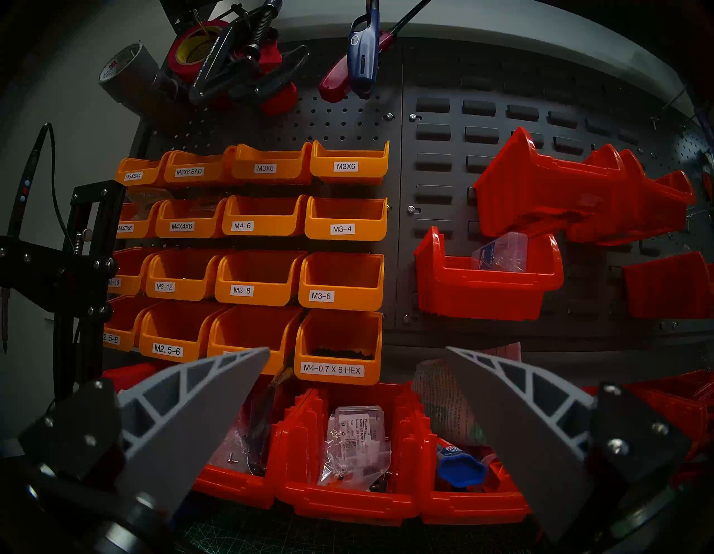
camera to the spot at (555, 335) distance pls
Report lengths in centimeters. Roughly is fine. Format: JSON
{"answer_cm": 34}

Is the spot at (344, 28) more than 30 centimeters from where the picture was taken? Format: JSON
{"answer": true}

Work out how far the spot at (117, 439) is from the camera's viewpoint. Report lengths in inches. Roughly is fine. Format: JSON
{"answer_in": 2}

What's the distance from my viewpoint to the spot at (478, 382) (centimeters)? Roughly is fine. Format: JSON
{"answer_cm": 9}

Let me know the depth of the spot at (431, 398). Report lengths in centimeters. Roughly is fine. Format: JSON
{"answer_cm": 29}

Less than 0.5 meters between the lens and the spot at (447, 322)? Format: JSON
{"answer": true}

